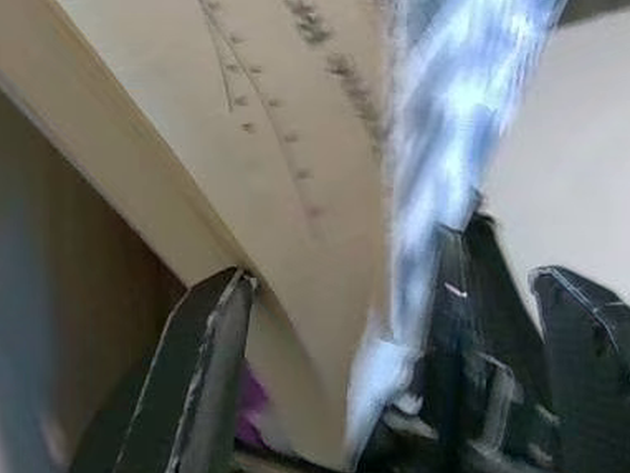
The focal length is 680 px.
how far away is the spot at [100, 468] from the camera in this shot
a. 0.102 metres
b. 0.073 metres
Answer:
b. 0.073 metres
What's the depth of the spot at [281, 5] in this frame?
a. 0.250 metres
b. 0.116 metres
c. 0.053 metres
d. 0.543 metres
Answer:
b. 0.116 metres
How much distance separates the camera from the spot at [238, 182]?
a. 0.073 metres
b. 0.113 metres
Answer:
b. 0.113 metres
Tell me the distance from the viewpoint to the spot at [217, 124].
a. 0.111 metres
b. 0.068 metres
Answer:
a. 0.111 metres
